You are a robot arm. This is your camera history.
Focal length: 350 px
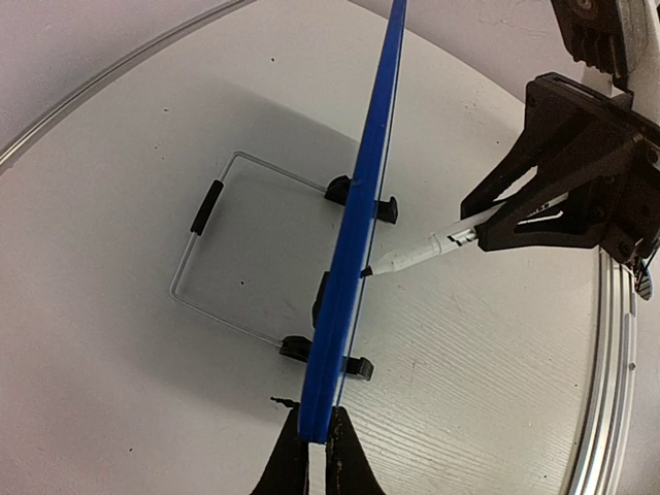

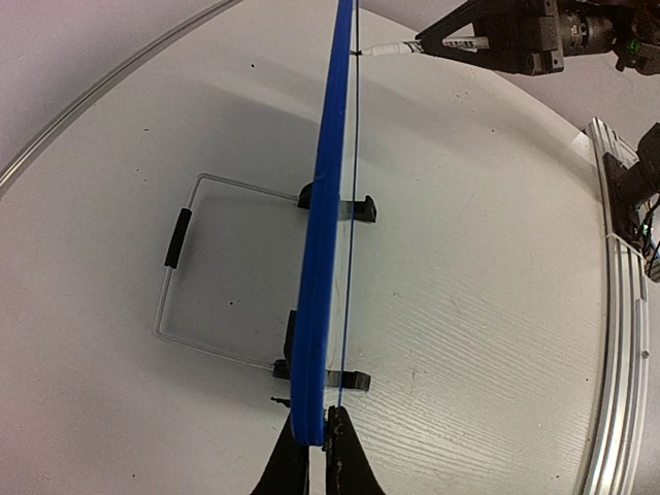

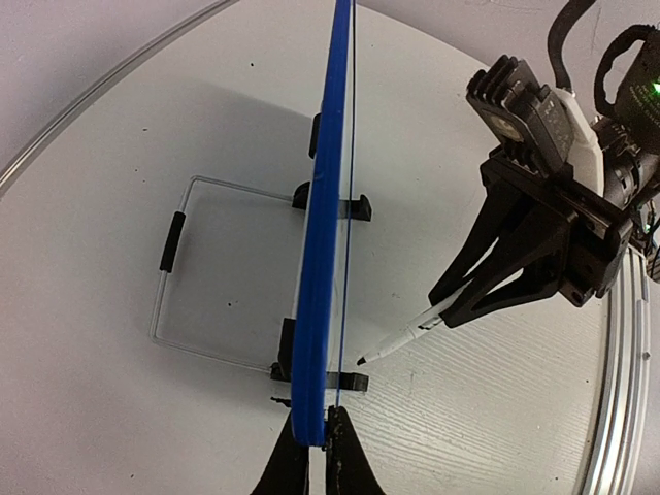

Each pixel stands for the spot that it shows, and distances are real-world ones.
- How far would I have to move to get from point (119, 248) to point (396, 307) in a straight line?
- Estimated: 0.260 meters.
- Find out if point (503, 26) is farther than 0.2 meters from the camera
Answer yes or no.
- Yes.
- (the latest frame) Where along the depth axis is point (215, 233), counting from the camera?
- 0.313 meters or so.
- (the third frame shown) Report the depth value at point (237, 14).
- Point (237, 14) sits about 0.495 meters away.
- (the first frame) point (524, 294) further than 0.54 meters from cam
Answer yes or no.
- No.
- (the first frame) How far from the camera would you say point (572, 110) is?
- Estimated at 0.131 meters.
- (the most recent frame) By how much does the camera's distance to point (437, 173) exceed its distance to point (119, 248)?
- It's 0.098 meters deeper.
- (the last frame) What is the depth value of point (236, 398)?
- 0.251 meters or so.
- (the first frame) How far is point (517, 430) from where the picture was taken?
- That's 0.277 meters.
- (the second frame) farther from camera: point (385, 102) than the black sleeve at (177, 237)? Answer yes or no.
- Yes.
